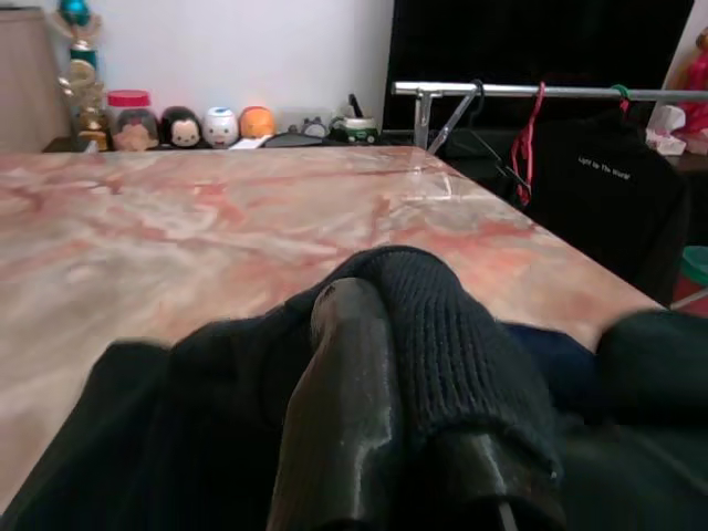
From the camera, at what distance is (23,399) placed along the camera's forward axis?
0.796ft

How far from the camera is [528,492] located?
0.203 ft

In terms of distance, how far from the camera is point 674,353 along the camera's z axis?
171mm

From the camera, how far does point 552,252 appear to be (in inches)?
17.31

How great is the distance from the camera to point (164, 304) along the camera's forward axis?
326 millimetres

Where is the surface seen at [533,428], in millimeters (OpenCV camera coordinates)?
(27, 25, 68)

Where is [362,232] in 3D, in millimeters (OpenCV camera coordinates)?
(5, -34, 450)

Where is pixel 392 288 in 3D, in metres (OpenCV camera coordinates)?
(0.007, 0.004, 0.084)

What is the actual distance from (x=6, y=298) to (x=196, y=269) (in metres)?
0.132

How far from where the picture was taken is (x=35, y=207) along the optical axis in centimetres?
46.2

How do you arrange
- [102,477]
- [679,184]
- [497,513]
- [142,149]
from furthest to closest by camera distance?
[142,149]
[679,184]
[102,477]
[497,513]

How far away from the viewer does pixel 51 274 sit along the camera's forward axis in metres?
0.352

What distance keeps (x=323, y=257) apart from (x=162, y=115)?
0.975 m

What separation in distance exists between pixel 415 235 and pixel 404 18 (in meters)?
0.882

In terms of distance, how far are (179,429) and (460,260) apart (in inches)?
12.02

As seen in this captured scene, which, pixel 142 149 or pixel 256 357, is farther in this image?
pixel 142 149

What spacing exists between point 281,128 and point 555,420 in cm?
132.0

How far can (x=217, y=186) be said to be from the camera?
0.542 metres

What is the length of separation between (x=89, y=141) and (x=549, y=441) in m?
1.148

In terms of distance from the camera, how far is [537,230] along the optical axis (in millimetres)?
483

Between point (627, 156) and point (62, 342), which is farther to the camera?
point (627, 156)

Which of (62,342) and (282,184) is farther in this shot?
(282,184)

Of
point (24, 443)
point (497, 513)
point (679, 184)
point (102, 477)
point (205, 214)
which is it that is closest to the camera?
point (497, 513)
